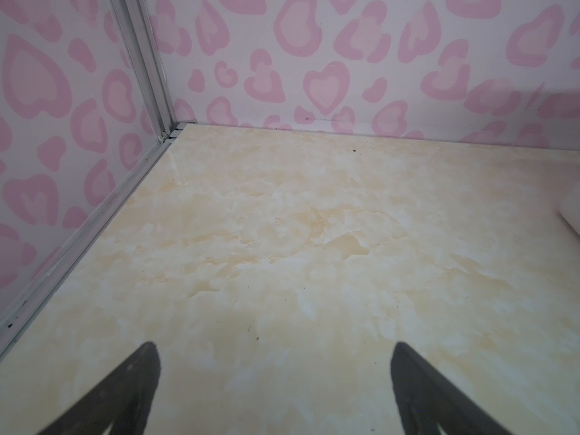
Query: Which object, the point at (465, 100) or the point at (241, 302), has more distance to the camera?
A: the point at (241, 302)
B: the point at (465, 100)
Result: B
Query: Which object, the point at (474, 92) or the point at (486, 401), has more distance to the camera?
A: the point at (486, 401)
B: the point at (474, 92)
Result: B
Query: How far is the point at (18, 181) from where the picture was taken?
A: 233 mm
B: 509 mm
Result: A
